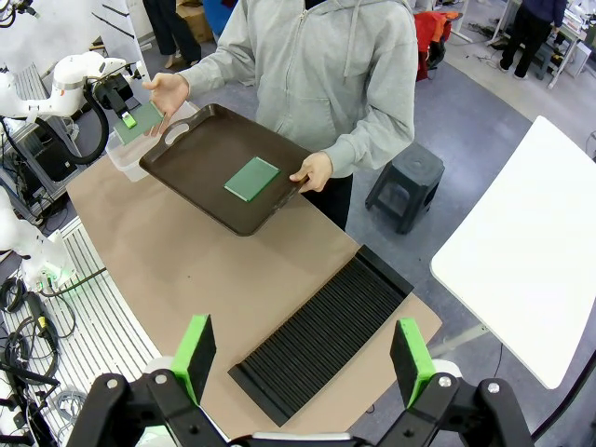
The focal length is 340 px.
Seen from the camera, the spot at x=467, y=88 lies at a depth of 275.9 cm.
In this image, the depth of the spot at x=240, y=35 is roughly 82.7 cm.
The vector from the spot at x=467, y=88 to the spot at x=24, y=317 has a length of 362.1 cm.
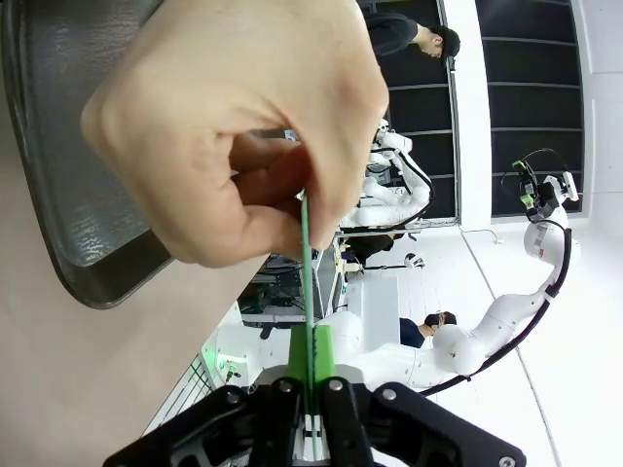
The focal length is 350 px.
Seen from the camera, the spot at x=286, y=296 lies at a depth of 253.0 cm.
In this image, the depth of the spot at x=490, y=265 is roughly 477.8 cm.
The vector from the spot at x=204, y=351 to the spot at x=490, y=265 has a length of 489.2 cm.
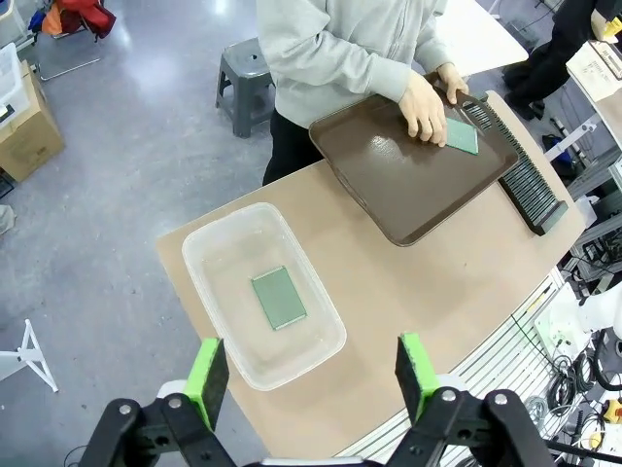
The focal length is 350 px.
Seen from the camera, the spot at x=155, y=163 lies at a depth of 169.8 cm.
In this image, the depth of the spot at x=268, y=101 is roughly 175.8 cm.
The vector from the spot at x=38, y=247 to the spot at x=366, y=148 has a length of 174.5 cm.
